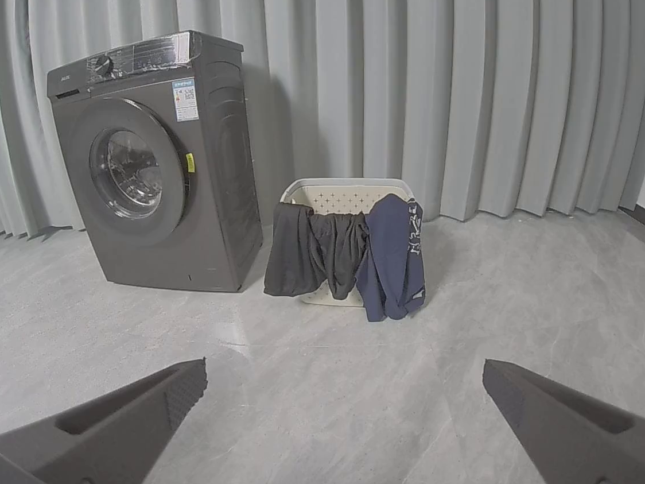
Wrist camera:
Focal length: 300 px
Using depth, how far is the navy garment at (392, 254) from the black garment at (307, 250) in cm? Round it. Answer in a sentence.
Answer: The straight-line distance between the navy garment at (392, 254) and the black garment at (307, 250) is 22 cm.
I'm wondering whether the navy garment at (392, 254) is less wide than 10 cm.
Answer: no
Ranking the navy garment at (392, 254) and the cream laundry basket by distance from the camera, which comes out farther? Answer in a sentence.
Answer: Of the navy garment at (392, 254) and the cream laundry basket, the more distant from the viewpoint is the cream laundry basket.
